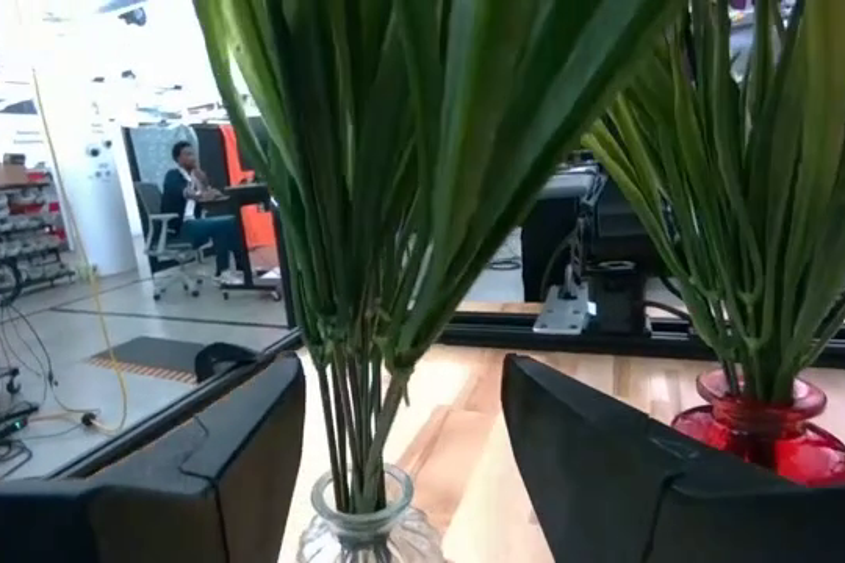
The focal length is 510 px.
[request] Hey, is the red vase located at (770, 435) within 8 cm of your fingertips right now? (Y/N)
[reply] N.
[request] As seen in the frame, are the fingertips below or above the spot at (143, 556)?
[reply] Above.
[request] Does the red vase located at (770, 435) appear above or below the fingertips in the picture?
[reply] Below.
